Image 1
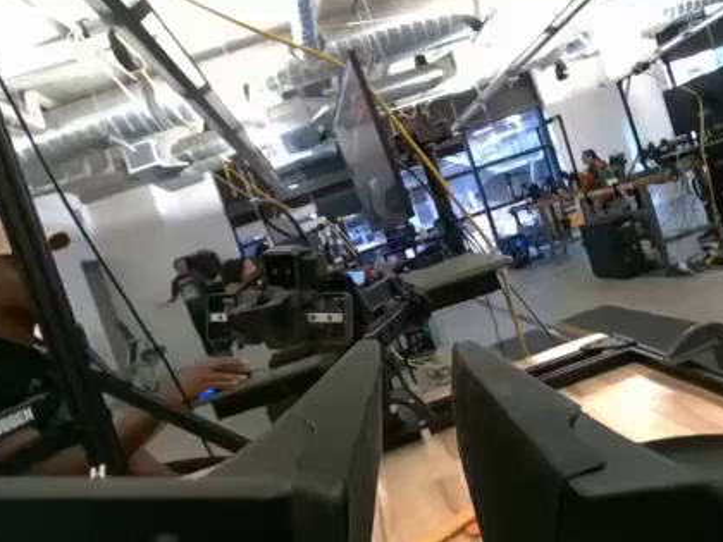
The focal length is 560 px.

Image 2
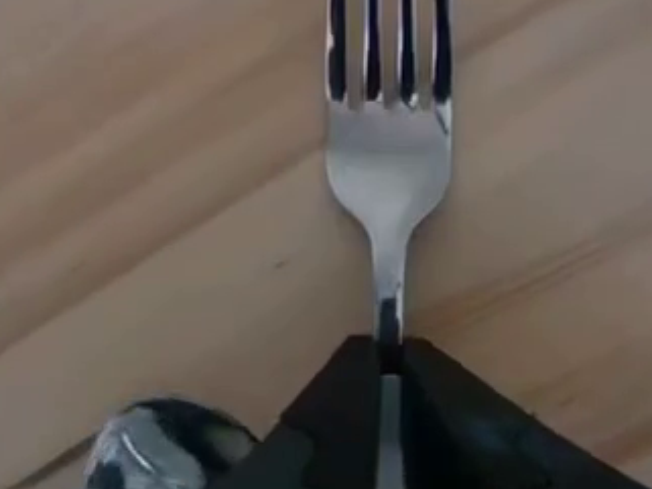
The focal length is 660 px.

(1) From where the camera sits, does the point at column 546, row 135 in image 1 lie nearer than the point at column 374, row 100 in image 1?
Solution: No
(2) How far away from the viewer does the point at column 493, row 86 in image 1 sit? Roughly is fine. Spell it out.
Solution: Five hundred twenty-eight centimetres
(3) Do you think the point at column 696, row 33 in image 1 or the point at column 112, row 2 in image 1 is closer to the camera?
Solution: The point at column 112, row 2 in image 1
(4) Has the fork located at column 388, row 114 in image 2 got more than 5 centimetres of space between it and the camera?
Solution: Yes
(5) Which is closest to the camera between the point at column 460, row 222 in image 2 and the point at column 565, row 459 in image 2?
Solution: The point at column 565, row 459 in image 2
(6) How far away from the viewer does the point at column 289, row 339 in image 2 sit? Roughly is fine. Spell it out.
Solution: Eleven centimetres
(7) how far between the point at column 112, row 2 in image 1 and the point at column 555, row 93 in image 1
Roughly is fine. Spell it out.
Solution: Four hundred thirty centimetres
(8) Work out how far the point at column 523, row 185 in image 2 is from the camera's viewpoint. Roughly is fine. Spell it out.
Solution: Ten centimetres
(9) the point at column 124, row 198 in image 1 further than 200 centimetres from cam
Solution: Yes
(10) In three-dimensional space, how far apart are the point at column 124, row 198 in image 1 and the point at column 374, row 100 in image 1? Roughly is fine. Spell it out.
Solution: Four hundred seventy-two centimetres
